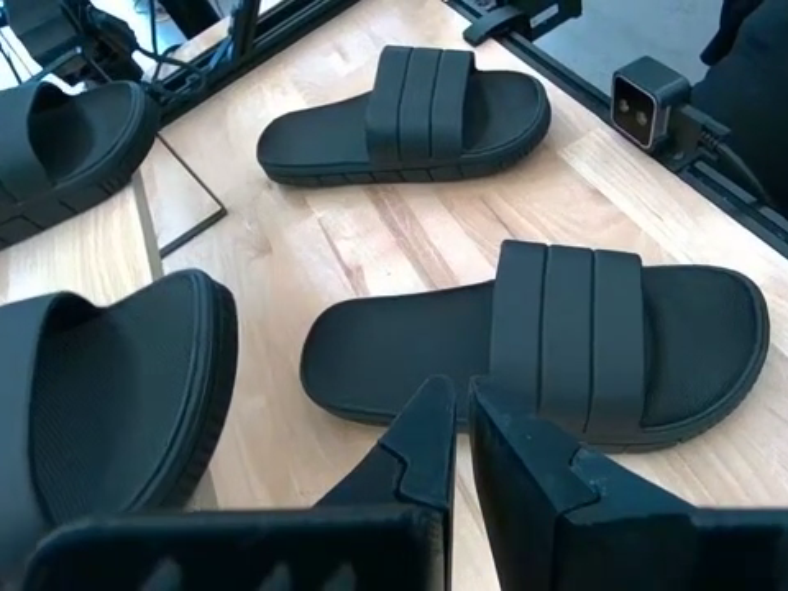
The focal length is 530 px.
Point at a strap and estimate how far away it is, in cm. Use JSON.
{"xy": [416, 100], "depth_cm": 40.2}
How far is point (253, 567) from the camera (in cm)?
3.6
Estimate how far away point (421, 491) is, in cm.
6.1
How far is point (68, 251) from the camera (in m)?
0.305
